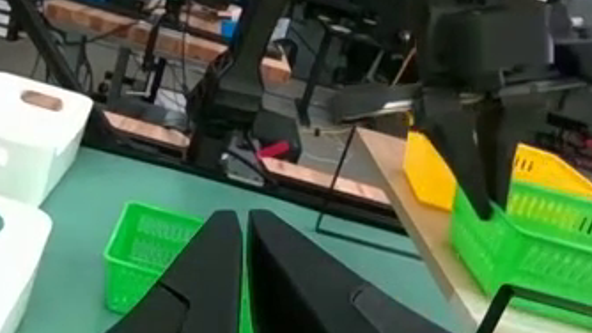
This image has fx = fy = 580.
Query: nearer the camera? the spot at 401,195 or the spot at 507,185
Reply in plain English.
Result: Of the two, the spot at 401,195 and the spot at 507,185, the one nearest the camera is the spot at 507,185.
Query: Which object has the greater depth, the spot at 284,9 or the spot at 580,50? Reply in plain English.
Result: As for the spot at 284,9 and the spot at 580,50, the farther away is the spot at 284,9.
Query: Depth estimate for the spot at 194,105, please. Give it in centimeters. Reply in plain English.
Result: The z-distance from the camera to the spot at 194,105 is 78.8 cm.
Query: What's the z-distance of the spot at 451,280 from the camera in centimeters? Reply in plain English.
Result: In this image, the depth of the spot at 451,280 is roughly 40.8 cm.
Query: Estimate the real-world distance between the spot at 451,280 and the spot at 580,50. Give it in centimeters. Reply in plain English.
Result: Measured in 3D, the distance from the spot at 451,280 to the spot at 580,50 is 16.4 cm.
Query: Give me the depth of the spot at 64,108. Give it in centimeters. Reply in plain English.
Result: The depth at the spot at 64,108 is 68.1 cm.
